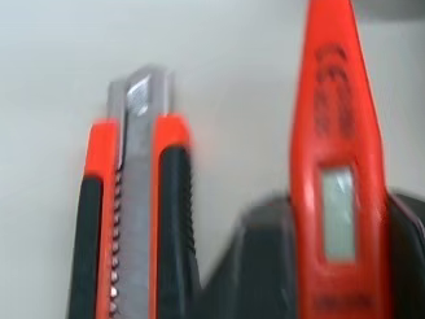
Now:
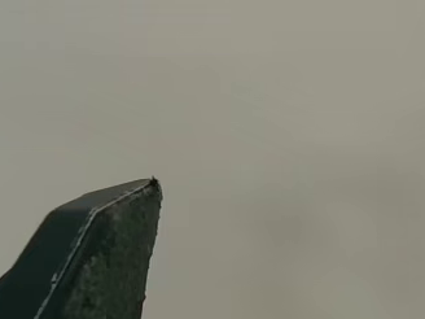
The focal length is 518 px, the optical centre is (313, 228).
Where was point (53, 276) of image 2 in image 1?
on the gripper
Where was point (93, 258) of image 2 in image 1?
on the gripper
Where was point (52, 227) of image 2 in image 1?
on the gripper
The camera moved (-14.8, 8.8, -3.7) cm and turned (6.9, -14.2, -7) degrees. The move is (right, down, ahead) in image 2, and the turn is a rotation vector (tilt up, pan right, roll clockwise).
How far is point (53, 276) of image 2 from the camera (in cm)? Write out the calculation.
Same point in image 1: it moves with the camera, so can't triangulate
Estimated depth ≈ 6.0 cm
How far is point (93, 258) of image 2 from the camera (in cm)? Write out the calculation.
Same point in image 1: it moves with the camera, so can't triangulate
Estimated depth ≈ 6.7 cm
